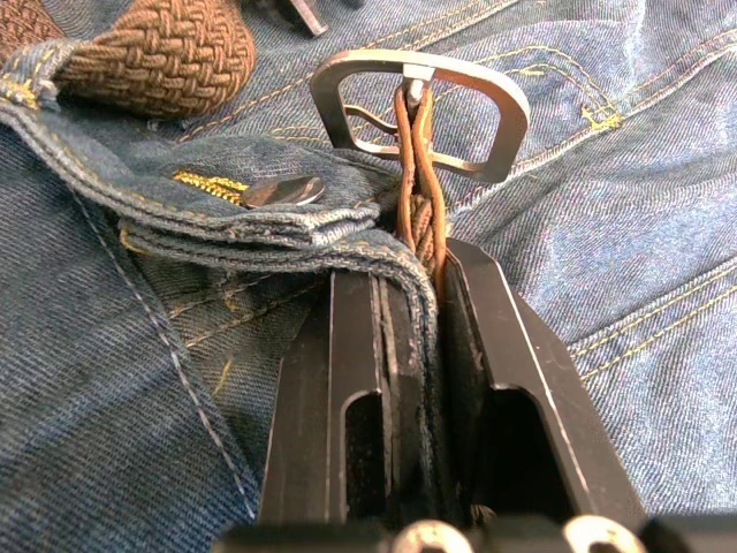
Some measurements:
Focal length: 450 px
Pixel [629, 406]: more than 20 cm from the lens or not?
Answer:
No.
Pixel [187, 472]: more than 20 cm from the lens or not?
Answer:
No.
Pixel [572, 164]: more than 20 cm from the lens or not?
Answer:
No.
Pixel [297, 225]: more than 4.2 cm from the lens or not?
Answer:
Yes.
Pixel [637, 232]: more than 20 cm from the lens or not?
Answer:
No.
